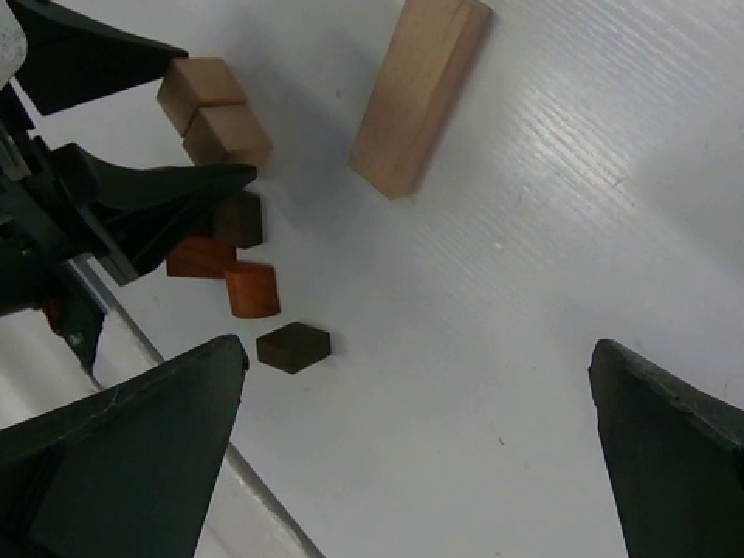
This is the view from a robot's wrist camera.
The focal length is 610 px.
Splitting the image with a vertical line between the tan bar and the small dark brown block at (293, 347), is the tan bar in the right or left part?
Options: right | left
Answer: right
Looking from the camera, on which side of the small dark brown block at (293, 347) would you fail to find the tan bar, right or left?
Options: right | left
Answer: left
In standard image coordinates, where y grows downward, which of the tan bar or the small dark brown block at (293, 347) has the smaller y value?
Options: the tan bar | the small dark brown block
Answer: the tan bar
If the photo is rotated 90 degrees clockwise, which ends up farther left: the tan bar or the small dark brown block at (293, 347)?
Options: the small dark brown block | the tan bar
Answer: the small dark brown block
